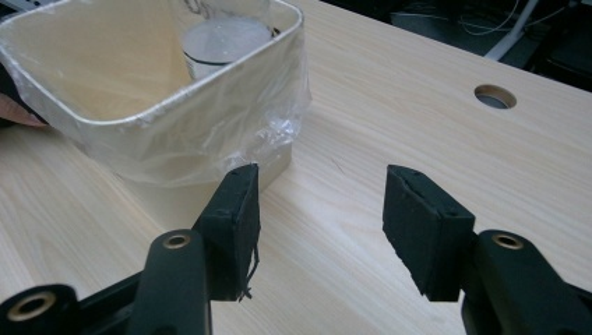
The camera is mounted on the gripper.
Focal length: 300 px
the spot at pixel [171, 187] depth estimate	188 mm
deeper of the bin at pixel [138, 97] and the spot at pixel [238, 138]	the bin at pixel [138, 97]
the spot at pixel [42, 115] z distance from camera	169 mm
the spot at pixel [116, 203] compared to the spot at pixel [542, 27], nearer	the spot at pixel [116, 203]
